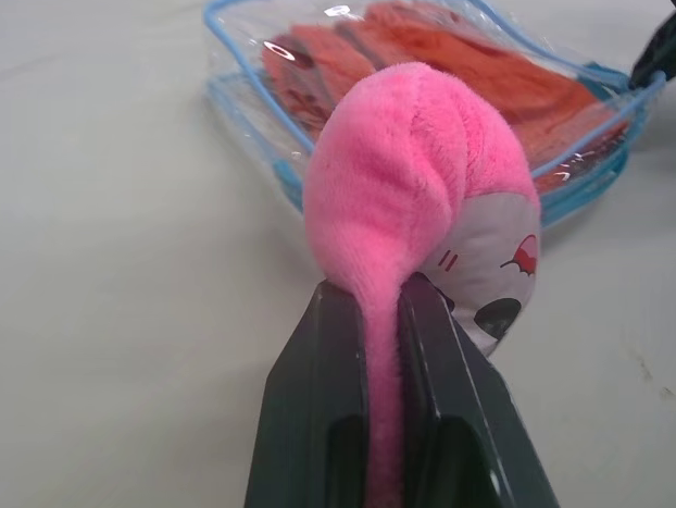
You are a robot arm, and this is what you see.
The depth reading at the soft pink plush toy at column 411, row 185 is 78 millimetres.
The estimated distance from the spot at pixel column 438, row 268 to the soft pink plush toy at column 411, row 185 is 24 millimetres.
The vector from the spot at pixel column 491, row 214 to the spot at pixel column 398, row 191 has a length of 26 millimetres.
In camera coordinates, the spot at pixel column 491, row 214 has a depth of 93 millimetres.
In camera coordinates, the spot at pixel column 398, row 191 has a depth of 79 millimetres.
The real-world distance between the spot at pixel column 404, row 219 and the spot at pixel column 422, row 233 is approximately 4 millimetres.
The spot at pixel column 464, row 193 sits 87 millimetres from the camera.
